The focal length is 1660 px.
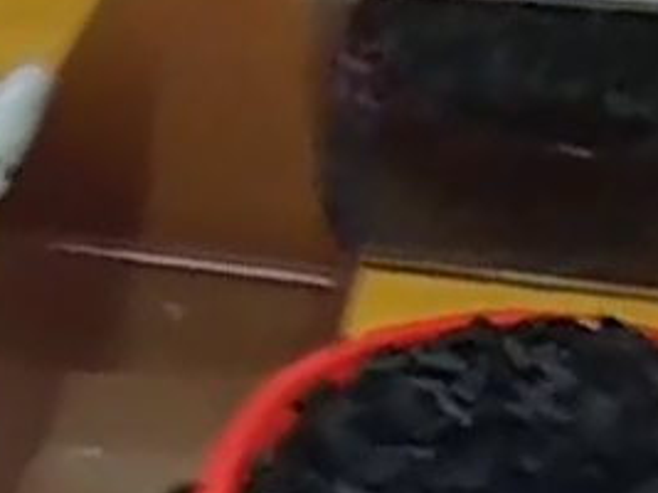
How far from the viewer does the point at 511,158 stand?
0.709 m

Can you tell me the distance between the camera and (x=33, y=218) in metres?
1.074

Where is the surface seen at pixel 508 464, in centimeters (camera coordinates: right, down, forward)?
(5.8, 7.1, 53.9)

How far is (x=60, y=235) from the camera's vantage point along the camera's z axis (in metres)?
1.079

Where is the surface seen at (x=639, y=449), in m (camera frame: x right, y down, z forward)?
(0.104, 0.068, 0.564)

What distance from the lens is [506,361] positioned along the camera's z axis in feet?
1.943

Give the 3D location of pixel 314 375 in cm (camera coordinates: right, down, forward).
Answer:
(-0.6, 4.9, 62.2)

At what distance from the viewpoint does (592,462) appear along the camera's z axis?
55.2 centimetres

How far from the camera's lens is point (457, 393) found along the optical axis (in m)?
0.575

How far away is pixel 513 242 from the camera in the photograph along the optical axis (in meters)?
0.745

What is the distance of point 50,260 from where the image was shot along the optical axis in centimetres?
107.8

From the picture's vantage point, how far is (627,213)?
27.94 inches
